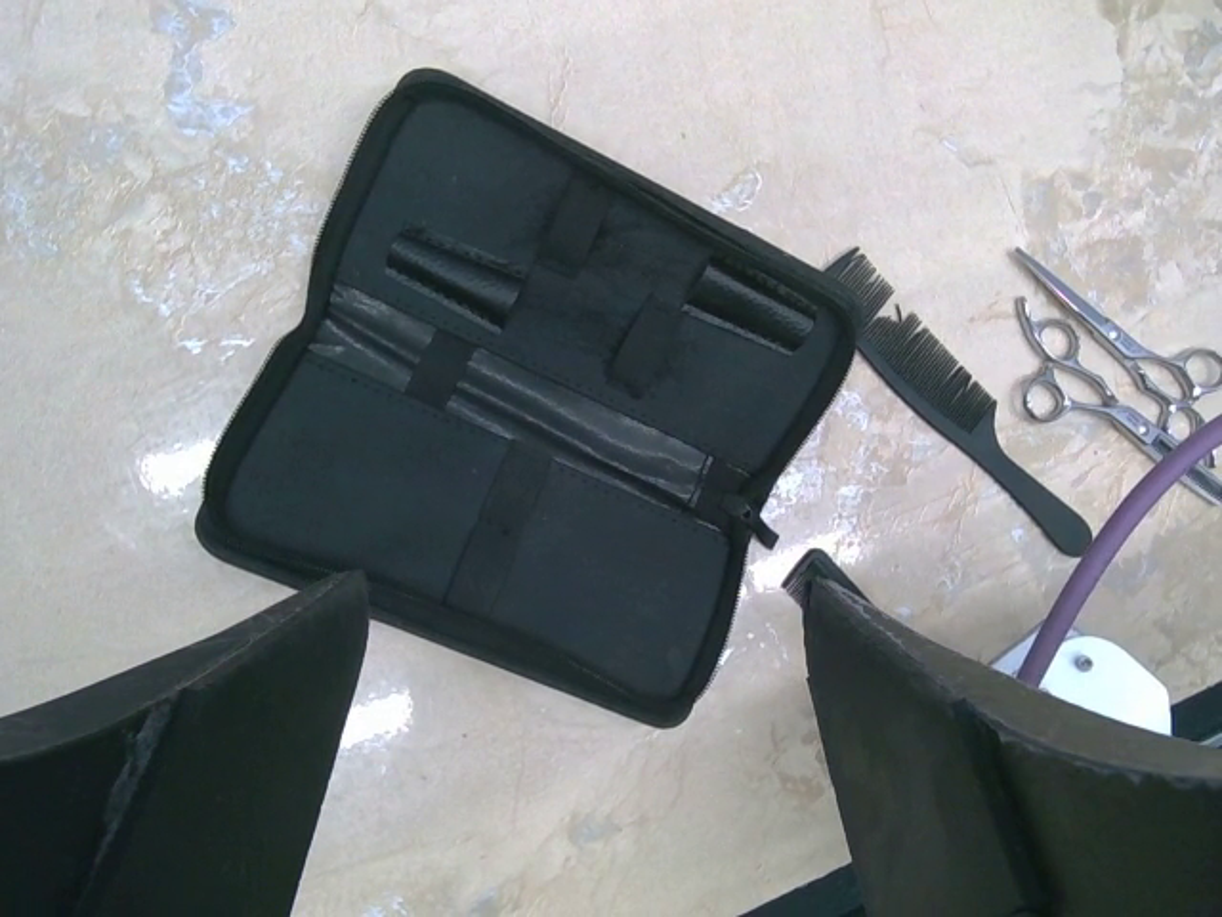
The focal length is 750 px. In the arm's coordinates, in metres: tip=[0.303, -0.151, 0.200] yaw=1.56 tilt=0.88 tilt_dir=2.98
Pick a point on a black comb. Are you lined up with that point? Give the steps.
Black comb: at (902, 348)
Spot straight below the gripper: (525, 531)
Error right in the image ≈ 0.185 m
Error up in the image ≈ 0.089 m
Image right, in the arm's axes = (cos(yaw), sin(yaw)) = (cos(1.56), sin(1.56)) = (0.011, 1.000)
Image up, in the arm's axes = (-sin(yaw), cos(yaw)) = (-1.000, 0.011)
Move = error right × image right + error up × image up = 0.185 × (0.011, 1.000) + 0.089 × (-1.000, 0.011) = (-0.087, 0.186) m
Target = tip + move = (0.303, -0.151) + (-0.087, 0.186) = (0.216, 0.035) m
Distance to move = √((-0.087)² + 0.186²) = 0.205 m
Lined up (within 0.02 m)? 0.205 ≥ 0.02, so no
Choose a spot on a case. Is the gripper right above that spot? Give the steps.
Case: at (541, 396)
Spot straight below the gripper: (525, 531)
Error right in the image ≈ 0.006 m
Error up in the image ≈ 0.059 m
Image right, in the arm's axes = (cos(yaw), sin(yaw)) = (cos(1.56), sin(1.56)) = (0.011, 1.000)
Image up, in the arm's axes = (-sin(yaw), cos(yaw)) = (-1.000, 0.011)
Move = error right × image right + error up × image up = 0.006 × (0.011, 1.000) + 0.059 × (-1.000, 0.011) = (-0.059, 0.007) m
Target = tip + move = (0.303, -0.151) + (-0.059, 0.007) = (0.244, -0.144) m
Distance to move = √((-0.059)² + 0.007²) = 0.059 m
Lined up (within 0.02 m)? 0.059 ≥ 0.02, so no
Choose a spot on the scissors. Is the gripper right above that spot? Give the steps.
Scissors: at (1131, 421)
Spot straight below the gripper: (525, 531)
Error right in the image ≈ 0.320 m
Error up in the image ≈ 0.055 m
Image right, in the arm's axes = (cos(yaw), sin(yaw)) = (cos(1.56), sin(1.56)) = (0.011, 1.000)
Image up, in the arm's axes = (-sin(yaw), cos(yaw)) = (-1.000, 0.011)
Move = error right × image right + error up × image up = 0.320 × (0.011, 1.000) + 0.055 × (-1.000, 0.011) = (-0.051, 0.321) m
Target = tip + move = (0.303, -0.151) + (-0.051, 0.321) = (0.252, 0.170) m
Distance to move = √((-0.051)² + 0.321²) = 0.325 m
Lined up (within 0.02 m)? 0.325 ≥ 0.02, so no
